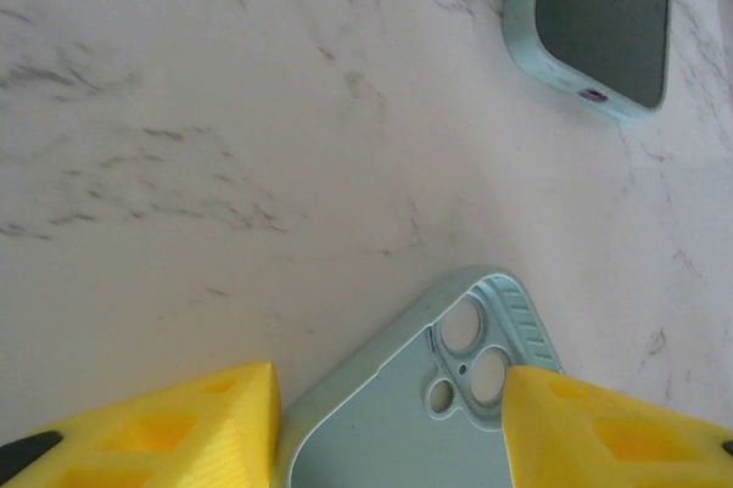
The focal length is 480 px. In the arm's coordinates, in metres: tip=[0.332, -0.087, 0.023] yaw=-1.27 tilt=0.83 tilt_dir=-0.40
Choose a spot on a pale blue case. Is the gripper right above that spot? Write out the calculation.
Pale blue case: pixel (371, 463)
Spot straight below the gripper: (370, 382)
Error right in the image ~ 0.004 m
Error up in the image ~ -0.019 m
Image right, in the arm's axes = (cos(yaw), sin(yaw)) = (cos(-1.27), sin(-1.27)) = (0.296, -0.955)
Image up, in the arm's axes = (-sin(yaw), cos(yaw)) = (0.955, 0.296)
Move = error right * image right + error up * image up = 0.004 * (0.296, -0.955) + (-0.019) * (0.955, 0.296) = (-0.017, -0.009) m
New position = tip + move = (0.332, -0.087) + (-0.017, -0.009) = (0.315, -0.096) m
Distance to move = sqrt((-0.017)**2 + (-0.009)**2) = 0.019 m
Lined up (within 0.02 m)? 0.019 < 0.02, so yes
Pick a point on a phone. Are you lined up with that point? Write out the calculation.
Phone: pixel (586, 15)
Spot straight below the gripper: (370, 382)
Error right in the image ~ 0.071 m
Error up in the image ~ 0.103 m
Image right, in the arm's axes = (cos(yaw), sin(yaw)) = (cos(-1.27), sin(-1.27)) = (0.296, -0.955)
Image up, in the arm's axes = (-sin(yaw), cos(yaw)) = (0.955, 0.296)
Move = error right * image right + error up * image up = 0.071 * (0.296, -0.955) + 0.103 * (0.955, 0.296) = (0.119, -0.037) m
New position = tip + move = (0.332, -0.087) + (0.119, -0.037) = (0.451, -0.124) m
Distance to move = sqrt(0.119**2 + (-0.037)**2) = 0.125 m
Lined up (within 0.02 m)? 0.125 >= 0.02, so no
